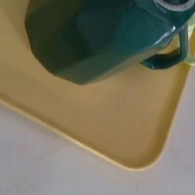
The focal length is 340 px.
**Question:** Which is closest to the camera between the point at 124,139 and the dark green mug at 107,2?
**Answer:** dark green mug at 107,2

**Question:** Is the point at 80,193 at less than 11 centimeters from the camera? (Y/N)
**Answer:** N

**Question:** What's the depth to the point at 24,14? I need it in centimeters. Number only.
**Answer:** 26.4

